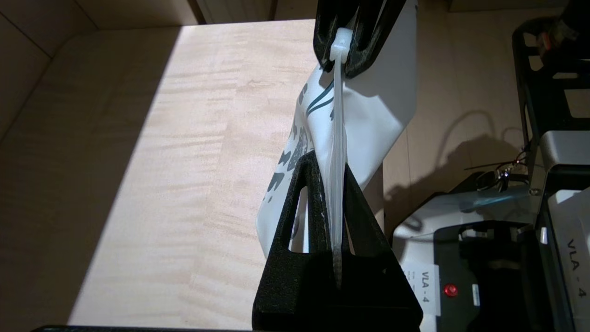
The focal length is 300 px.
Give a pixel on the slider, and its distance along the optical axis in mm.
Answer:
(340, 39), 111 mm

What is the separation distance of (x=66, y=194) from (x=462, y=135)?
1161 millimetres

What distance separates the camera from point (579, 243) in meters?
0.329

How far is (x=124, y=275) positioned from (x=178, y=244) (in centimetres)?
4.3

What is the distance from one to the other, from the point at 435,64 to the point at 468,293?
0.939 metres

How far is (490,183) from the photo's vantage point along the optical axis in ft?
1.722

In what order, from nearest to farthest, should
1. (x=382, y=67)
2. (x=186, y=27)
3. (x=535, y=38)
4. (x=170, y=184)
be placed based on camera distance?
1. (x=382, y=67)
2. (x=170, y=184)
3. (x=186, y=27)
4. (x=535, y=38)

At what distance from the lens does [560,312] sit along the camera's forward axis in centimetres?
34.7

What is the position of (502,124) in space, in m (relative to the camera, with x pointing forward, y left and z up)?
(1.091, -0.754, 0.150)

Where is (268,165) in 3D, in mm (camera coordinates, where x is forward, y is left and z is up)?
(239, 21, 0)

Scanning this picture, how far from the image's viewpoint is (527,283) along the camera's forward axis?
0.441 metres

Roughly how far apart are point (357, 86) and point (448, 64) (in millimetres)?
1310

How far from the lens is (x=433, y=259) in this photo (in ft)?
2.168

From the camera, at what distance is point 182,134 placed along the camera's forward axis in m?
0.265

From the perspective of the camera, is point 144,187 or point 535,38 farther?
point 535,38

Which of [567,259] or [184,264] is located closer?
[184,264]

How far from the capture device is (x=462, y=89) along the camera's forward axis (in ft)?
3.837

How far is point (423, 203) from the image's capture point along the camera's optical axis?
2.408ft
